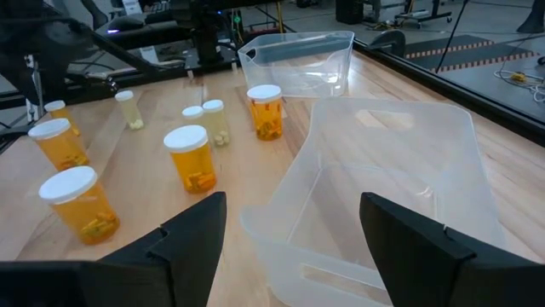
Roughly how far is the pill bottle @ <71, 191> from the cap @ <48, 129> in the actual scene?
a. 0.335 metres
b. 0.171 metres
b. 0.171 metres
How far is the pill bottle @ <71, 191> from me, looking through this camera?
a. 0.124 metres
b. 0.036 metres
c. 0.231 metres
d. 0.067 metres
c. 0.231 metres
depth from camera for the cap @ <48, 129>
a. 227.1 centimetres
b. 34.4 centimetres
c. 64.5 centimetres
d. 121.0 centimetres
b. 34.4 centimetres
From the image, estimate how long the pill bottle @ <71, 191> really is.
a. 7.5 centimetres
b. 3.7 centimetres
a. 7.5 centimetres
